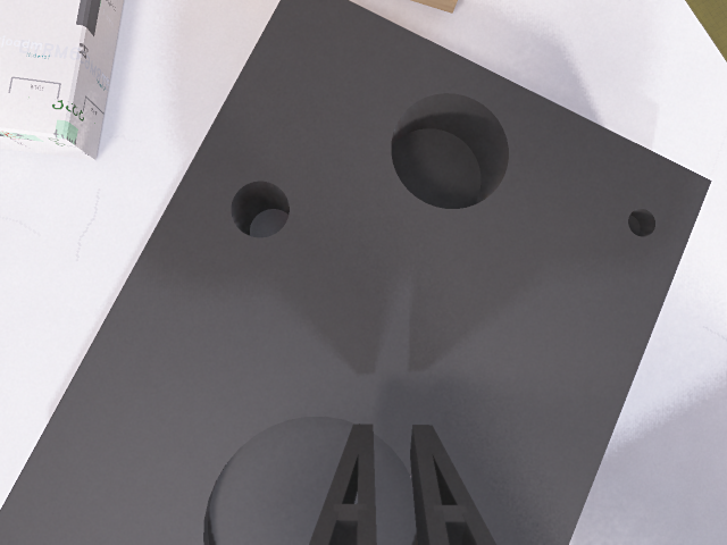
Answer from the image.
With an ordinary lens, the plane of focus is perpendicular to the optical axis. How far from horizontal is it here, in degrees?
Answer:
7
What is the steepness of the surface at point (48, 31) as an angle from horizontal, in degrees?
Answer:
0
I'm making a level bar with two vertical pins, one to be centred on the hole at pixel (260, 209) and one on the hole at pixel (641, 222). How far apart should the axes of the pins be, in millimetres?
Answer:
106
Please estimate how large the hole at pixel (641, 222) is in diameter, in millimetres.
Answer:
8
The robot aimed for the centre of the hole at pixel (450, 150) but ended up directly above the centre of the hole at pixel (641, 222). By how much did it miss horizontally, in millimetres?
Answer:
58
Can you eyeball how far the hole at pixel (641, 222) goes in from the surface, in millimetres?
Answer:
7
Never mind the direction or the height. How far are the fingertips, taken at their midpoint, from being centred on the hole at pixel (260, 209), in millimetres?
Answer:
65
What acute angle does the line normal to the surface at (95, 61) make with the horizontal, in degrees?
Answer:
0
